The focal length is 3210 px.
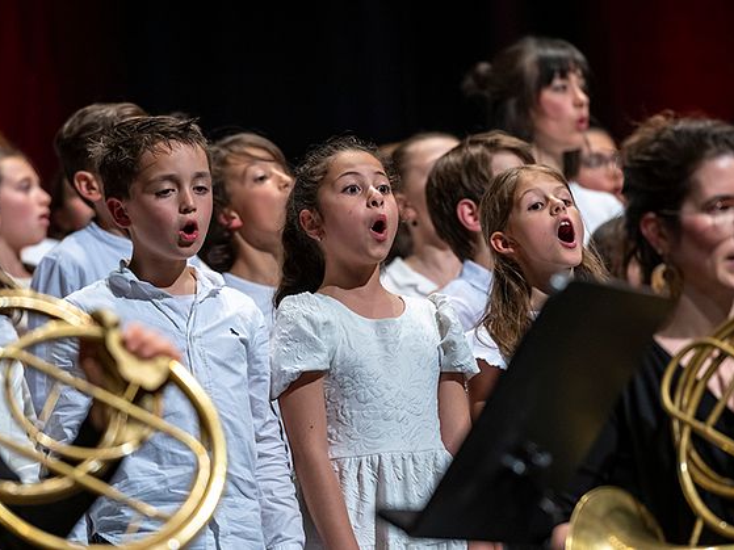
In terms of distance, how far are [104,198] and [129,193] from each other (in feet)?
2.05

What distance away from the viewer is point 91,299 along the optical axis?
5919 mm

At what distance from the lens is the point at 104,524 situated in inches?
225

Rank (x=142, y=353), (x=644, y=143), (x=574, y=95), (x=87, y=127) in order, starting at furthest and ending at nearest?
(x=574, y=95), (x=87, y=127), (x=644, y=143), (x=142, y=353)

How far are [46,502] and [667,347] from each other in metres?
1.17

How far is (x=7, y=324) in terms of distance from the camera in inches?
255

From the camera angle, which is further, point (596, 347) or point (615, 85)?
point (615, 85)

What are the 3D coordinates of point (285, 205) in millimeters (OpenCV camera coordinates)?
(-186, -159, 7322)

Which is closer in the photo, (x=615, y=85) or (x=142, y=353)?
(x=142, y=353)

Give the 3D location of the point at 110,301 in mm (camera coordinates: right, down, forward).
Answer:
(-475, 49, 5951)

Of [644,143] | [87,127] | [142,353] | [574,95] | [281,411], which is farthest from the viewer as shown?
[574,95]

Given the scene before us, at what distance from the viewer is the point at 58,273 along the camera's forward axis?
729cm

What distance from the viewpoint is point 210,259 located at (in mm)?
8066

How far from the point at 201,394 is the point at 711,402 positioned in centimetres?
97

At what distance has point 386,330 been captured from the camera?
6.30 metres

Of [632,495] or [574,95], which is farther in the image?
[574,95]

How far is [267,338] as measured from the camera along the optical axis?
6.21 meters

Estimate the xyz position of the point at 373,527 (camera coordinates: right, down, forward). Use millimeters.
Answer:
(13, 486, 6192)

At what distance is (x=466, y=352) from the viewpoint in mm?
6378

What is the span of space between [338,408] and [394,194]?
100 centimetres

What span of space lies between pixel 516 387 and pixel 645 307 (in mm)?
220

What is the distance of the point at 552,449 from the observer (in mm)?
4273

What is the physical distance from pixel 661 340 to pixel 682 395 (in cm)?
37
